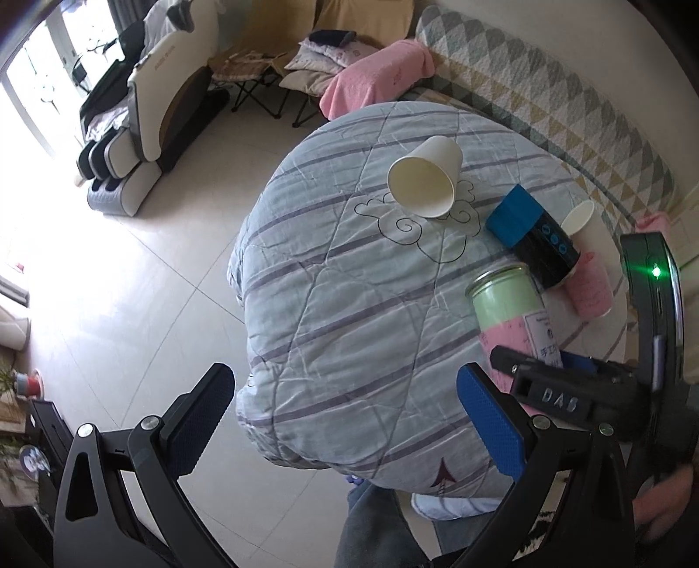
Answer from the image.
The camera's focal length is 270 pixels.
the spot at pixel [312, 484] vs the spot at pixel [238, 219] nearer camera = spot at pixel [312, 484]
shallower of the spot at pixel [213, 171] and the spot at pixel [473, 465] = spot at pixel [473, 465]
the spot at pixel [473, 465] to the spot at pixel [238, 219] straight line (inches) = 48
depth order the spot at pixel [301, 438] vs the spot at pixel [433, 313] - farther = spot at pixel [433, 313]
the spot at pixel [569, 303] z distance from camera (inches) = 10
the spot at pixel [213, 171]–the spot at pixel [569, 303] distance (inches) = 60
